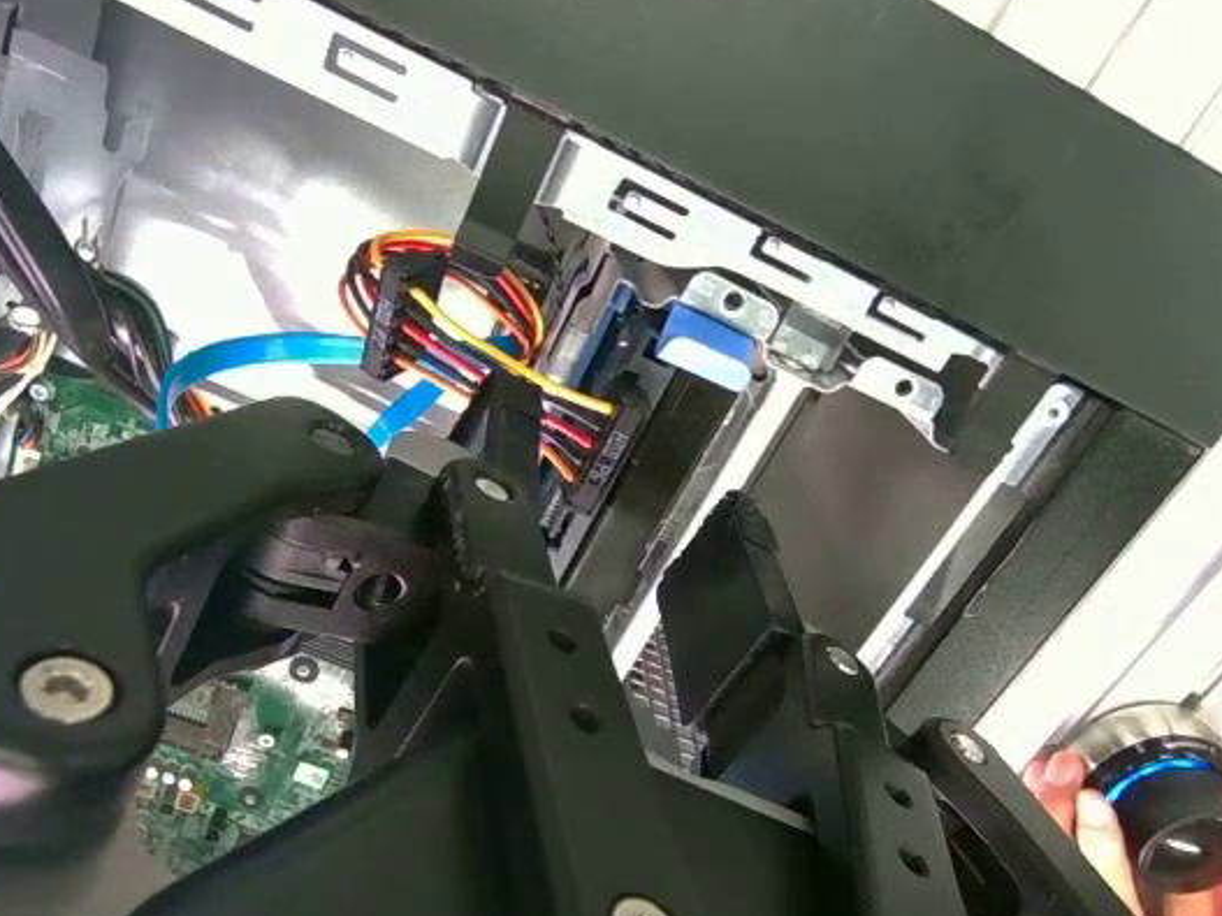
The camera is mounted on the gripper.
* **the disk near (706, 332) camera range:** 16 centimeters
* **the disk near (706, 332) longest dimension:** 2 centimeters
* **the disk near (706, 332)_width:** 1 centimeter
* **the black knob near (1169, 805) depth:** 37 centimeters
